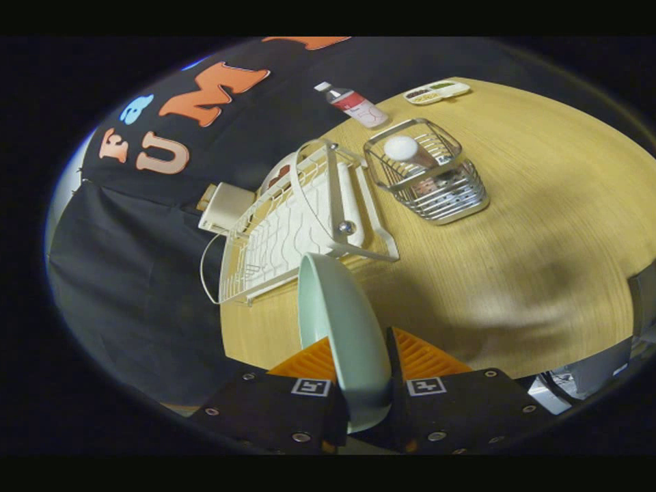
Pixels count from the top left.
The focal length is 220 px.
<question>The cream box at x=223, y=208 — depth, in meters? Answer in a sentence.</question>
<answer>From the viewpoint of this photo, the cream box at x=223, y=208 is 0.659 m away.</answer>
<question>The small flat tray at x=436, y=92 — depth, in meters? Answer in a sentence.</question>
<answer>From the viewpoint of this photo, the small flat tray at x=436, y=92 is 0.278 m away.</answer>
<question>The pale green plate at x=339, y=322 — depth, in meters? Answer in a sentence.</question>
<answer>From the viewpoint of this photo, the pale green plate at x=339, y=322 is 0.095 m away.</answer>
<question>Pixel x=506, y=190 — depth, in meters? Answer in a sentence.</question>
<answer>From the viewpoint of this photo, pixel x=506, y=190 is 0.160 m away.</answer>
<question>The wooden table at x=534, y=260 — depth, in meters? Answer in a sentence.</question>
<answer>From the viewpoint of this photo, the wooden table at x=534, y=260 is 0.124 m away.</answer>
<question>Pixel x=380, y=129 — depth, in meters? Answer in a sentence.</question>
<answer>From the viewpoint of this photo, pixel x=380, y=129 is 0.375 m away.</answer>
